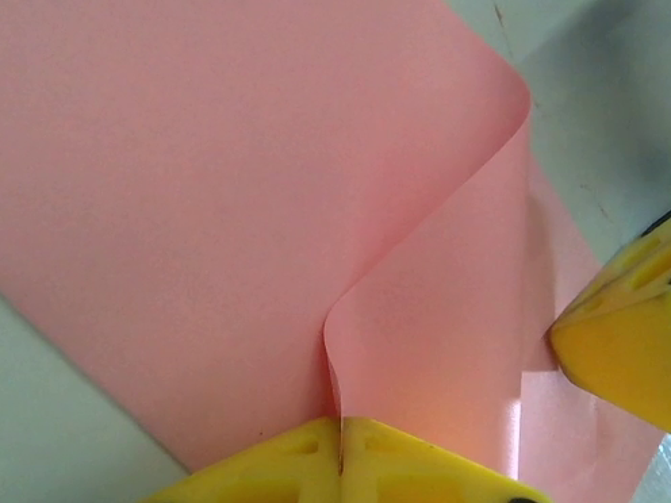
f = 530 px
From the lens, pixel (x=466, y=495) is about 66 mm away.
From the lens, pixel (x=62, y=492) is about 75 mm away.
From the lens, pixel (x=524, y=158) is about 125 mm away.
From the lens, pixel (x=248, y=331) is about 90 mm away.
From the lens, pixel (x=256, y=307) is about 91 mm away.
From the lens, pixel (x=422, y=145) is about 110 mm away.
